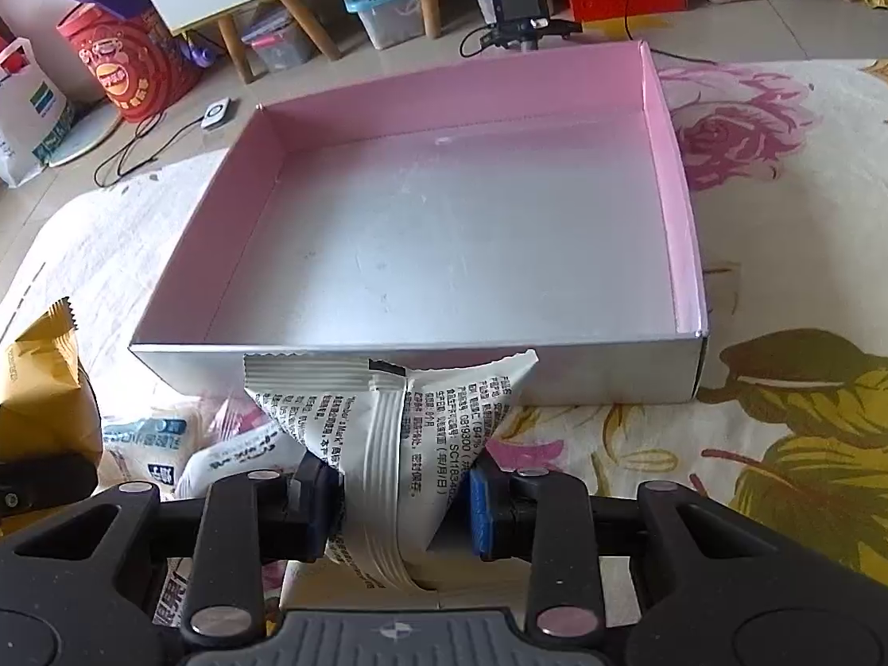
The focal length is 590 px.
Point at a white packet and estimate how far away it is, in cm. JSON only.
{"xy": [402, 435], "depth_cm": 11.6}
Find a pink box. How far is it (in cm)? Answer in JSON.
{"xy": [482, 210], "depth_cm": 30.3}
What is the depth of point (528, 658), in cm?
5.0
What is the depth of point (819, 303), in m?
0.207
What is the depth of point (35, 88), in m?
1.378
